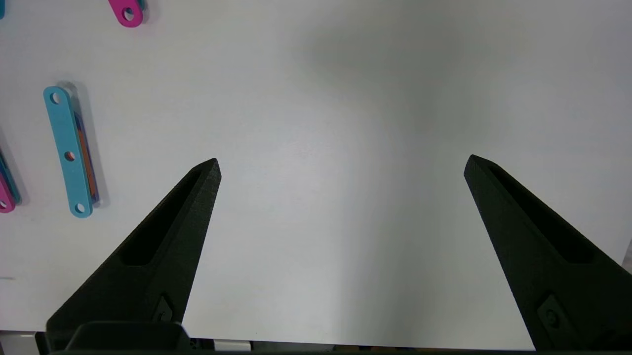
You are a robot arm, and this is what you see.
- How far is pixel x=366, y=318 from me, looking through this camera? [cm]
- roughly 33.5 cm
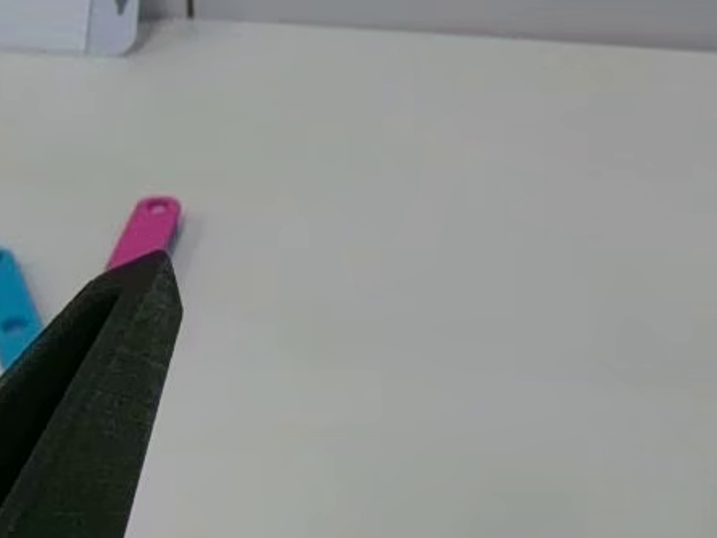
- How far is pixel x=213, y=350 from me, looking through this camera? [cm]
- roughly 41.2 cm
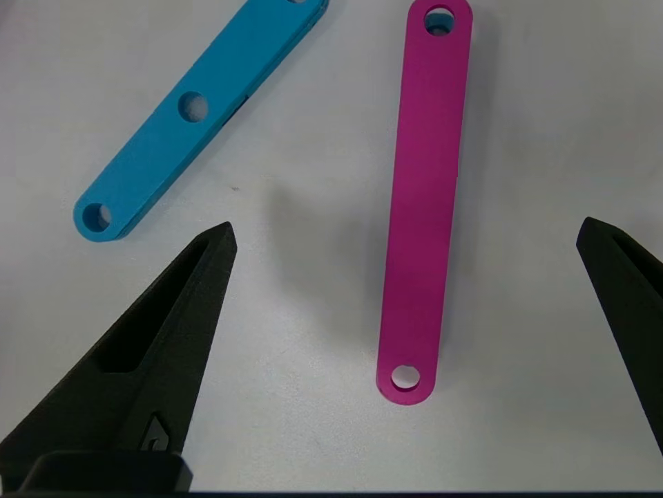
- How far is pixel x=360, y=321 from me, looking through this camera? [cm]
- roughly 16.3 cm
